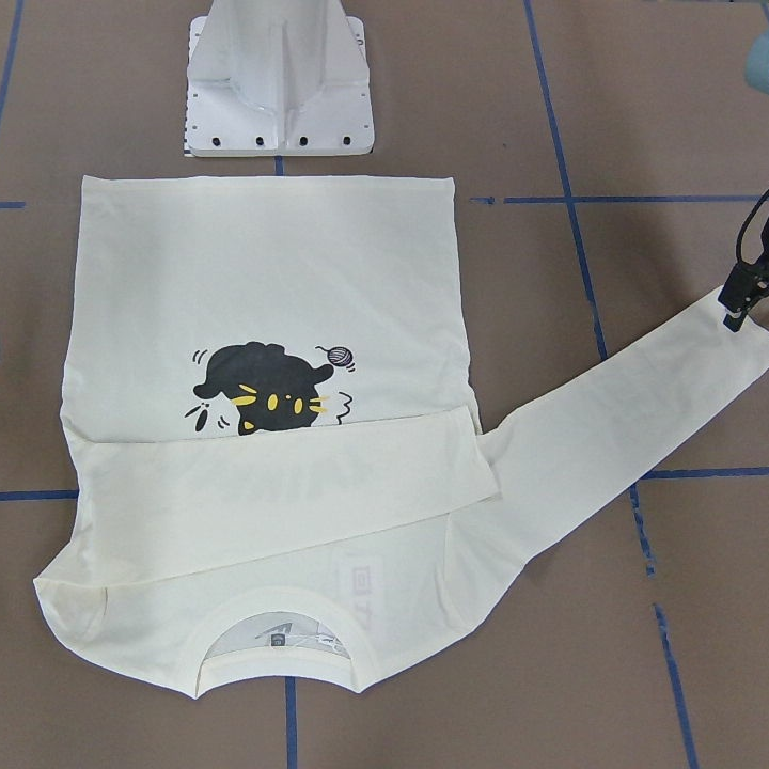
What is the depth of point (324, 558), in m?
0.80
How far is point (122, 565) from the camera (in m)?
0.77
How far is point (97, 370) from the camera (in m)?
0.88
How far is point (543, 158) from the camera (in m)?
1.06
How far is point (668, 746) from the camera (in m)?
0.73
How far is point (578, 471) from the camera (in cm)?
85.3
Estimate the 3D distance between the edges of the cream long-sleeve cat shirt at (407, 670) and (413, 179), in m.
0.64
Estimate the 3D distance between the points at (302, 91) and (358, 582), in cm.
66.9
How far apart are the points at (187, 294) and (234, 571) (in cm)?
35.4
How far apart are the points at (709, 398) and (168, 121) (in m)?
0.81
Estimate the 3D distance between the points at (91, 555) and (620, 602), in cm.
56.6
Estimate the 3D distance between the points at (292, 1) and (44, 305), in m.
0.48
